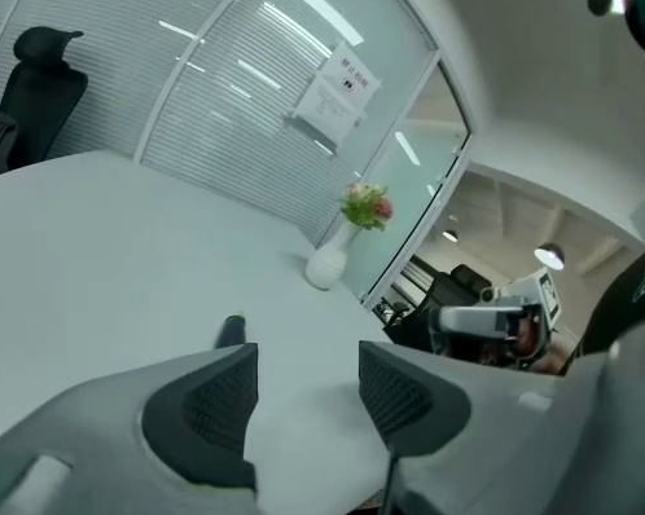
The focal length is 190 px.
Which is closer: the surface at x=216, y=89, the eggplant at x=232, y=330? eggplant at x=232, y=330
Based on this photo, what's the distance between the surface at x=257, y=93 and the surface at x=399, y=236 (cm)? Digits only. 163.4
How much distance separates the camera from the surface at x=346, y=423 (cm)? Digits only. 23.1
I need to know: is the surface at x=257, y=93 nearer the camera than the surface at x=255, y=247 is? no
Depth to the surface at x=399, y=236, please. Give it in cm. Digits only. 183.0
